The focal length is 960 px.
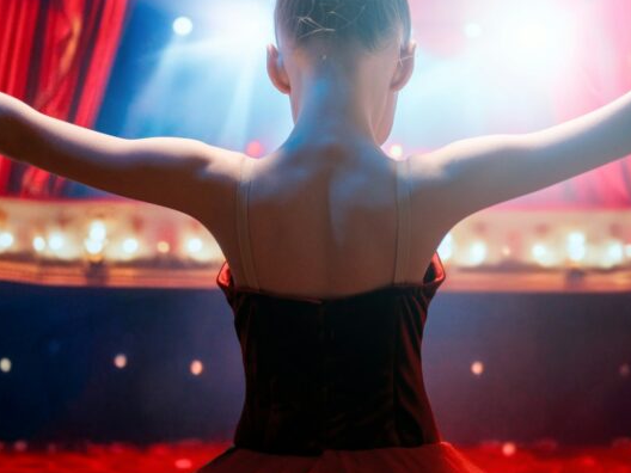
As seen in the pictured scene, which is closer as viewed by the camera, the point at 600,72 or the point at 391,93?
the point at 391,93

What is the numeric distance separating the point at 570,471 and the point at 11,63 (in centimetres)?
1267

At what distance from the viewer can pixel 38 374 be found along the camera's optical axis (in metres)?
19.4

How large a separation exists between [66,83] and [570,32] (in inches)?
388

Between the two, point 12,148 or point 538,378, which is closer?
point 12,148

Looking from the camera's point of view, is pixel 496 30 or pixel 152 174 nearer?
pixel 152 174

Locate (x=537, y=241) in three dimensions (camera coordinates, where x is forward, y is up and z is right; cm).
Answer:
(1716, -10, 399)

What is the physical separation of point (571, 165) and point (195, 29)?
18893mm

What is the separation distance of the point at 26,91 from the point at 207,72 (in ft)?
11.7

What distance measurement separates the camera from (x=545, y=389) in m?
19.8

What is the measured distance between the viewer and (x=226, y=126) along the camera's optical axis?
1972 centimetres

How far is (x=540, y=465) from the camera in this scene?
42.4 feet

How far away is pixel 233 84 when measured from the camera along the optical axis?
19.8m

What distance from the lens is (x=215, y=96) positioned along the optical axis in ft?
64.6

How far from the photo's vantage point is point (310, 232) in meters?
1.44

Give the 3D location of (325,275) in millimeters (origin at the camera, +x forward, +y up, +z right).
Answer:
(1449, -59, 16)

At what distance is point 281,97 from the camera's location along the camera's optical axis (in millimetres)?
19688

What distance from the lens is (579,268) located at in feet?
55.7

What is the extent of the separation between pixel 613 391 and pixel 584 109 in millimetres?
5787

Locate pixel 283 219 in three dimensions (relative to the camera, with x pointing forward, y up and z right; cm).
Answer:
(145, 3, -5)

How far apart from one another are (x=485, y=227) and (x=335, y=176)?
52.4ft
